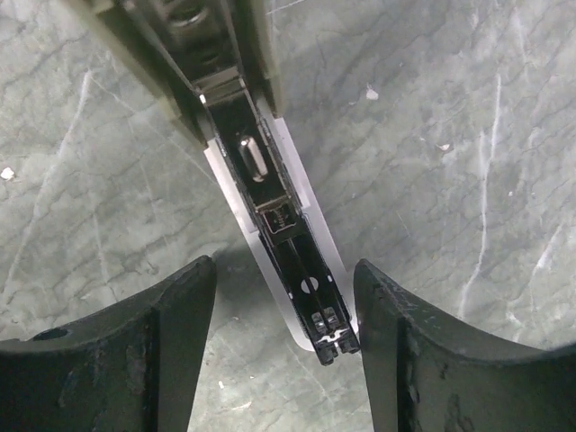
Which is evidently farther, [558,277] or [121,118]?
[558,277]

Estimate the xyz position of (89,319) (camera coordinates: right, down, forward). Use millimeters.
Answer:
(-43, 23, 86)

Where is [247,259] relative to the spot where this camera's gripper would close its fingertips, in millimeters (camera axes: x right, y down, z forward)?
(-14, -1, 6)

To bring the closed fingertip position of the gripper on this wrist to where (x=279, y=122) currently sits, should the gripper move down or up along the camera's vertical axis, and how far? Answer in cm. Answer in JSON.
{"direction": "up", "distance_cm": 5.2}

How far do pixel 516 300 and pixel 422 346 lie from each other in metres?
0.132

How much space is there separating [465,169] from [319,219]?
0.208ft

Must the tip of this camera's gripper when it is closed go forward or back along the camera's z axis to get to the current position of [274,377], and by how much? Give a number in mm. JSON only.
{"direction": "forward", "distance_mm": 19}

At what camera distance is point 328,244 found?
0.510ft

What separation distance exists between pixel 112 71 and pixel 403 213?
0.120 m

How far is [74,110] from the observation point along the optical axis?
0.448 ft

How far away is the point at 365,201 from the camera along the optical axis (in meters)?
0.155

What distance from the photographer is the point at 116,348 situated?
0.229ft

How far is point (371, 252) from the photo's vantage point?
0.160m

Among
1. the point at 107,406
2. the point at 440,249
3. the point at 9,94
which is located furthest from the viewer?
the point at 440,249

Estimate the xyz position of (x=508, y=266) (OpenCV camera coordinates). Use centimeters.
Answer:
(9.7, 2.2, 16.8)

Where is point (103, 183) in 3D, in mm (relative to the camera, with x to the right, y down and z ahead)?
(-67, -12, 143)

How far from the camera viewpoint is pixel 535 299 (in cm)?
17.3

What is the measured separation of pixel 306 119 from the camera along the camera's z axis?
14.5 centimetres

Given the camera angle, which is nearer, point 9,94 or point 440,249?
point 9,94

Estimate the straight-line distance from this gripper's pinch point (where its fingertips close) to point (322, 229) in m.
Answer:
0.021

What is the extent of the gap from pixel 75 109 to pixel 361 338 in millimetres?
126

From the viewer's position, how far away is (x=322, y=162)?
150mm

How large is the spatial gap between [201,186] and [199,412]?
0.099 m

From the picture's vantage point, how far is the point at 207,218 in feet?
0.492

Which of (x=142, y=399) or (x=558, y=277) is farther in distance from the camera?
(x=558, y=277)

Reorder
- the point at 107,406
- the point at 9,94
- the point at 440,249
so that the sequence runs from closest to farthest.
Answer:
the point at 107,406 → the point at 9,94 → the point at 440,249
